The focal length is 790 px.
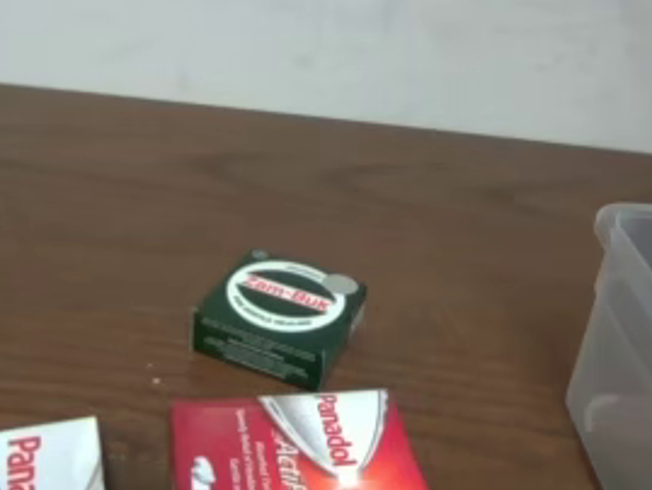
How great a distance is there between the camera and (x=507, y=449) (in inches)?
13.38

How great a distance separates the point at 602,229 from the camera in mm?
319

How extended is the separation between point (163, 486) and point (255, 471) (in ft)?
0.161

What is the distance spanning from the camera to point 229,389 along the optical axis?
35.5 centimetres

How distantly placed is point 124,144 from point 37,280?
0.541 feet

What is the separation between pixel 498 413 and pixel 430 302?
0.086m

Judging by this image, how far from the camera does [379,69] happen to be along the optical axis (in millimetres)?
598

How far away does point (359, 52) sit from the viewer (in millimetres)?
591

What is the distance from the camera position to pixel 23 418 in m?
0.326

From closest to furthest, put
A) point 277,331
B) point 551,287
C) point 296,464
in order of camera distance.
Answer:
1. point 296,464
2. point 277,331
3. point 551,287

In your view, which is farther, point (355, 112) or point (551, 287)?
point (355, 112)

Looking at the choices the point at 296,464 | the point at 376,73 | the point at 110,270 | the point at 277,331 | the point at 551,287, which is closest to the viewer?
the point at 296,464

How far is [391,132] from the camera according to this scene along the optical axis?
24.18 inches

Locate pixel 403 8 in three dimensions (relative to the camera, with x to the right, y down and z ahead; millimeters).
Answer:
(58, -173, 573)

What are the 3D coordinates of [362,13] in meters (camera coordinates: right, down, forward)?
(0.027, -0.170, 0.575)

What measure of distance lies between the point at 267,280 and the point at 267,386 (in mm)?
52

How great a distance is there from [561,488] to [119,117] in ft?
1.323

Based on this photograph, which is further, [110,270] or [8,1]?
[8,1]

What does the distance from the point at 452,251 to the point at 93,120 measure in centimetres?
27.5

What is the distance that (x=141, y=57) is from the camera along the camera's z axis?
0.593m

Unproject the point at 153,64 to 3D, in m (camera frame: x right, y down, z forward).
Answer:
(-0.128, -0.135, 0.596)

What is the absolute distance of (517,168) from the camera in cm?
58.4

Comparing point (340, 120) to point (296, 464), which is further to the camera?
point (340, 120)
